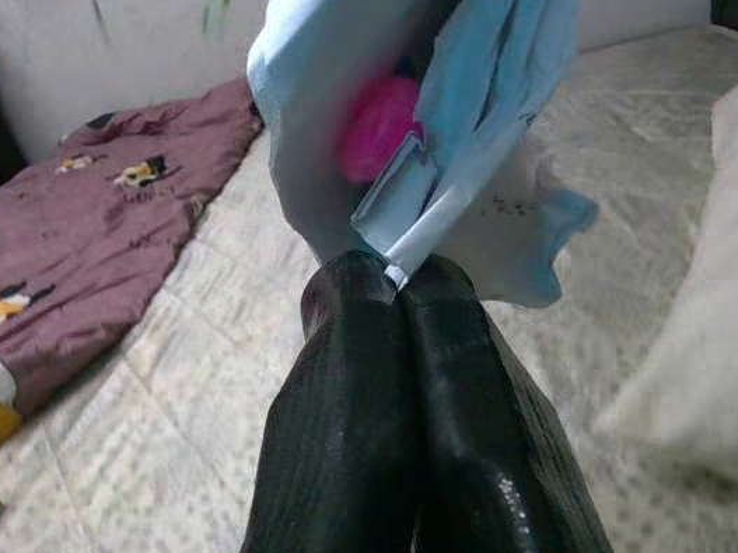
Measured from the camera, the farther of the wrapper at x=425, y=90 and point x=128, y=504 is point x=128, y=504.
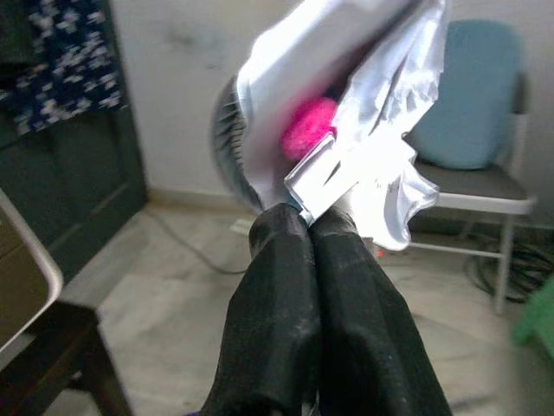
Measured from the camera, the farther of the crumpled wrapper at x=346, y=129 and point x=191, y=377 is point x=191, y=377.
